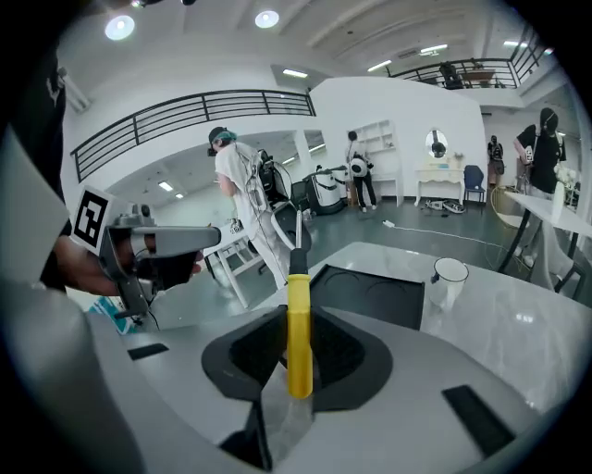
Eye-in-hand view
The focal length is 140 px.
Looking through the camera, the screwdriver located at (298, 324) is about 0.10 meters away.
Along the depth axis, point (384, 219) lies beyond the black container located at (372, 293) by 2.13 meters.
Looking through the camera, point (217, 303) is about 1.65 meters away.
